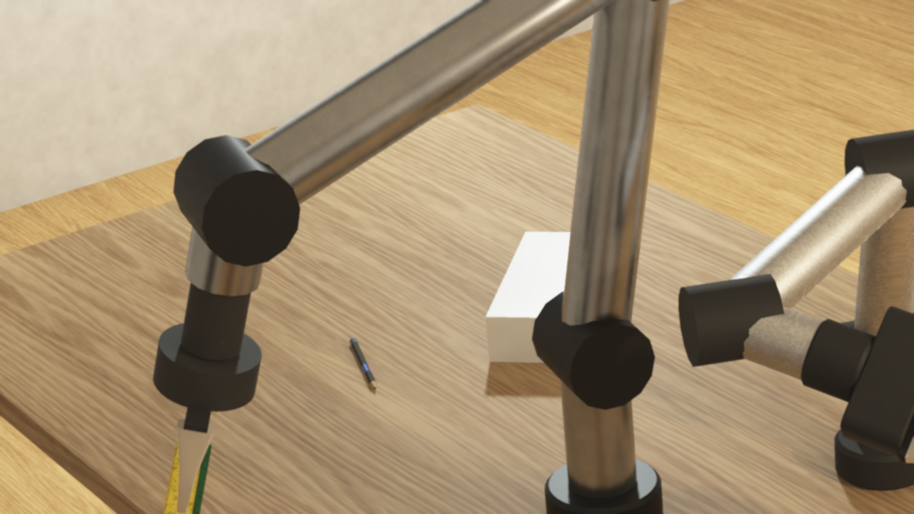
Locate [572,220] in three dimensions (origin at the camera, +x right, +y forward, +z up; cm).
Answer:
(9.9, 221.8, 3.2)

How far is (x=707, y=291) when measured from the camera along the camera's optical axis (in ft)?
6.734

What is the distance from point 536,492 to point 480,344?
0.324 meters

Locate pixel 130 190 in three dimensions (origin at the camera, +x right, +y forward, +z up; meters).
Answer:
(-0.704, 5.581, 0.142)

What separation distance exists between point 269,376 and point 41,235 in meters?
2.837

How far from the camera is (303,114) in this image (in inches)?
80.76

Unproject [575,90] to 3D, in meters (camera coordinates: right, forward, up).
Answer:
(0.270, 5.905, 0.380)

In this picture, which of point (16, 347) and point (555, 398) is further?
point (16, 347)

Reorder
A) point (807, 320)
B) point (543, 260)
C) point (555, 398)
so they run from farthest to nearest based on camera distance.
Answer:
point (543, 260)
point (555, 398)
point (807, 320)

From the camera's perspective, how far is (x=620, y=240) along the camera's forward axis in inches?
86.43

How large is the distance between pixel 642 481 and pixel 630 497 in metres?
0.029

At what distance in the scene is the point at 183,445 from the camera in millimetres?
2076

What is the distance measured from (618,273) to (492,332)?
0.426 meters

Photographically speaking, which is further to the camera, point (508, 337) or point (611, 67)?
point (508, 337)

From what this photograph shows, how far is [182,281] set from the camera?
113.46 inches

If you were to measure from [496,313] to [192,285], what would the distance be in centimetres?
59.9

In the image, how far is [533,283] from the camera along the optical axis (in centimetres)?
267.1

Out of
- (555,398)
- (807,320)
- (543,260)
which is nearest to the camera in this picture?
(807,320)

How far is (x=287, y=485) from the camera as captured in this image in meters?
2.430

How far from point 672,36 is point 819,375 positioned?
420.9cm

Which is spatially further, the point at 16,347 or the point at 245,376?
the point at 16,347

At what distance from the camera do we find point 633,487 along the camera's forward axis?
2.298 metres

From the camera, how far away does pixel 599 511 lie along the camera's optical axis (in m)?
2.269
